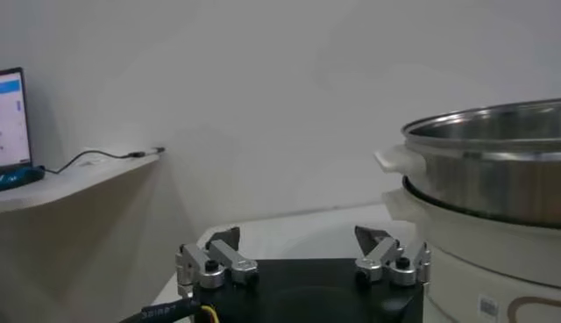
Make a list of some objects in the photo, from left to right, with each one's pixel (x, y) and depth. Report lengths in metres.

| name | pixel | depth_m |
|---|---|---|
| white electric cooker | [483, 270] | 0.279 |
| stainless steel steamer pot | [500, 162] | 0.242 |

